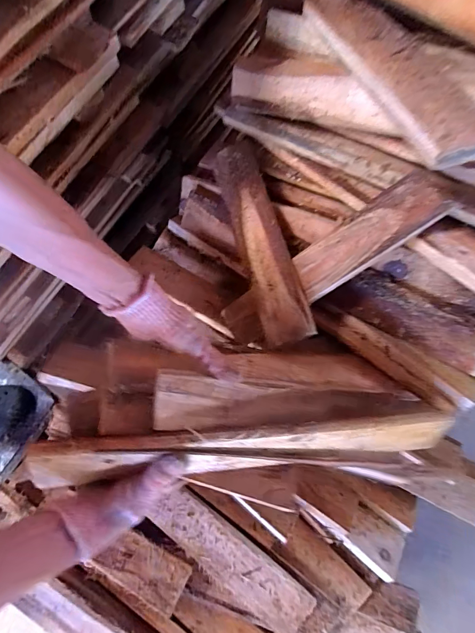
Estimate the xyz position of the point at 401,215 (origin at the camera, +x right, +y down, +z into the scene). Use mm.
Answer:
(185, -114, 420)

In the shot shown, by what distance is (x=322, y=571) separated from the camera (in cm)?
57.3

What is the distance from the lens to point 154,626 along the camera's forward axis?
555 mm

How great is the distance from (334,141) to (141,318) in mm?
338

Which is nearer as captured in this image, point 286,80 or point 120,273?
point 120,273

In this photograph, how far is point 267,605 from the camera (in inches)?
20.67

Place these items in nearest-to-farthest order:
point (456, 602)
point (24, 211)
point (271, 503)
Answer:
point (24, 211), point (271, 503), point (456, 602)

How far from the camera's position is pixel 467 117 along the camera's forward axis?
0.318 meters

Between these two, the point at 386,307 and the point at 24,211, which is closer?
the point at 24,211

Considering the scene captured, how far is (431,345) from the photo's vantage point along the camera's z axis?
49.9 cm

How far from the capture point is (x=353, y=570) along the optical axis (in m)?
0.585

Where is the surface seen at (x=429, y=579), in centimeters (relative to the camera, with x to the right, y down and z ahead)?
(69.3, 94.8, 133.9)

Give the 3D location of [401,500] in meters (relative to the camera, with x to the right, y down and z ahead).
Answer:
(0.260, 0.291, 0.589)

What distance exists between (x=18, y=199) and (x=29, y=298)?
1.197ft

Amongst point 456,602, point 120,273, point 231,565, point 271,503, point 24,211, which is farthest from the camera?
point 456,602

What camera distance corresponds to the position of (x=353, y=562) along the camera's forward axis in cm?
58.6

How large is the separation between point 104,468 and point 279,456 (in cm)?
19.3

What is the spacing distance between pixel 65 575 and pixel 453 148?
71.9cm

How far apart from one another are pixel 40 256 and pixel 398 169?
0.411 meters

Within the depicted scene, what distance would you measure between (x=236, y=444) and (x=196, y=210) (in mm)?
357

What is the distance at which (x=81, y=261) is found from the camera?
333 millimetres

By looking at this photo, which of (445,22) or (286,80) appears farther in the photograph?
(286,80)

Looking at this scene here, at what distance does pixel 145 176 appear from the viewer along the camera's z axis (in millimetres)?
676
